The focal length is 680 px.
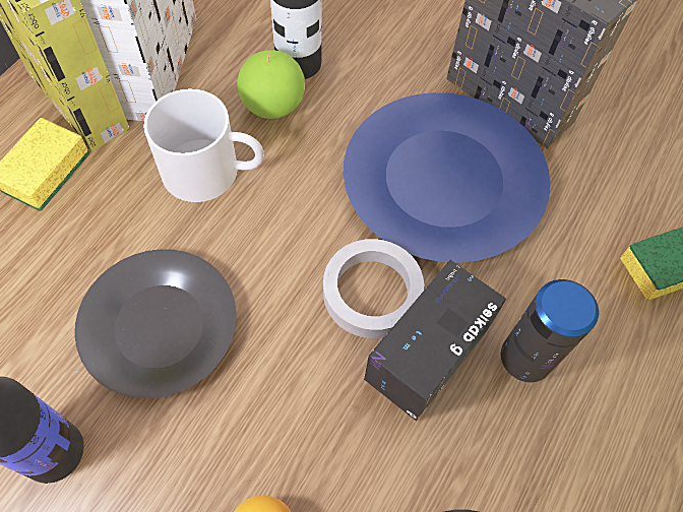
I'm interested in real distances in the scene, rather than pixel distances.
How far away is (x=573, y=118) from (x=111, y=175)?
1.828 ft

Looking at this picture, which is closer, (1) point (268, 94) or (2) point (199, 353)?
(2) point (199, 353)

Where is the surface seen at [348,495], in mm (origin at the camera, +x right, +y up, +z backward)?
(6, -223, -630)

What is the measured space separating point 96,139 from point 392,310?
40.6 cm

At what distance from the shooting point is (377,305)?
72.1cm

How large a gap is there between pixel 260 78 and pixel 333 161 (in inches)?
5.04

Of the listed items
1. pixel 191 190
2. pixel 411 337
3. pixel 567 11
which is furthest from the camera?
pixel 191 190

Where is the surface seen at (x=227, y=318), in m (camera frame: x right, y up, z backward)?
(-0.118, -0.065, -0.691)

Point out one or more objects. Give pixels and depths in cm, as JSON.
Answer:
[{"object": "can", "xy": [549, 329], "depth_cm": 57.6}, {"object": "sponge", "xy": [674, 260], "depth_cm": 72.1}]

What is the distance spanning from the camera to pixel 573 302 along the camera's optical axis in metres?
0.582

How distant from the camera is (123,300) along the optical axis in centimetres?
70.9

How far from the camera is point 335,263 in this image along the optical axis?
71.6cm

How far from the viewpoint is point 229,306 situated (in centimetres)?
69.6

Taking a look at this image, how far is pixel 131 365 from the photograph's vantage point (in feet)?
2.217

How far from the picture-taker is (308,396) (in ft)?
2.206

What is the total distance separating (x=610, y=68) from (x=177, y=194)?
1.887ft

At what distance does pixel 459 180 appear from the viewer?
0.795 metres

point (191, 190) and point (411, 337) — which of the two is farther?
point (191, 190)
